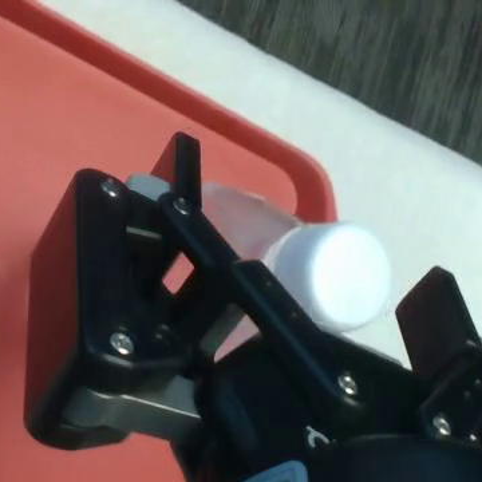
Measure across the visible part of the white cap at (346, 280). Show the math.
Real size ≈ 3.4 cm
Endpoints: (300, 228), (377, 315)
Size in pixels = √((377 − 300)² + (315 − 228)²) = 116 px
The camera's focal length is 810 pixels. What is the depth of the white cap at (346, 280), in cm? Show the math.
Distance = focal length × real size / size in pixels = 810 × 3.4 / 116 = 23.7 cm
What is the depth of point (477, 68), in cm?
162.9
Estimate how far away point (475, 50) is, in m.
1.626
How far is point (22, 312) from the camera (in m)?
0.417
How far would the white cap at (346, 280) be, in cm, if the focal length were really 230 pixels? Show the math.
Distance = focal length × real size / size in pixels = 230 × 3.4 / 116 = 6.7 cm
